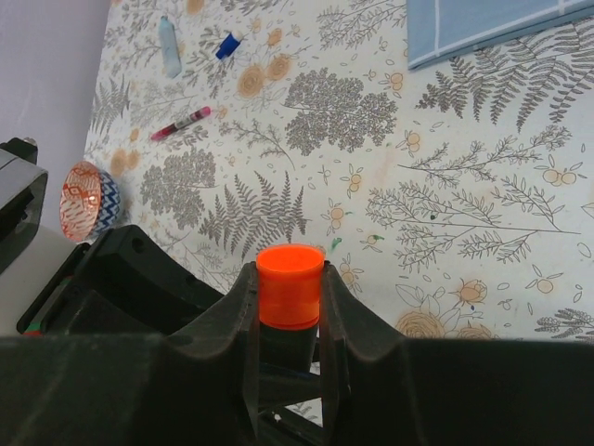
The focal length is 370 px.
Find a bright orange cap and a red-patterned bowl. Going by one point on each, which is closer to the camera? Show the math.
Bright orange cap: pixel (290, 268), depth ≈ 13.5 cm
Red-patterned bowl: pixel (81, 190), depth ≈ 55.6 cm
Comparison: 13.5 < 55.6
Closer to the camera: bright orange cap
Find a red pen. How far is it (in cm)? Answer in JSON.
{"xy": [205, 111], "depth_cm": 45.6}
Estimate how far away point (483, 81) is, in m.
0.283
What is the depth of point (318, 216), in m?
0.356
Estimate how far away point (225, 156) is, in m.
0.436
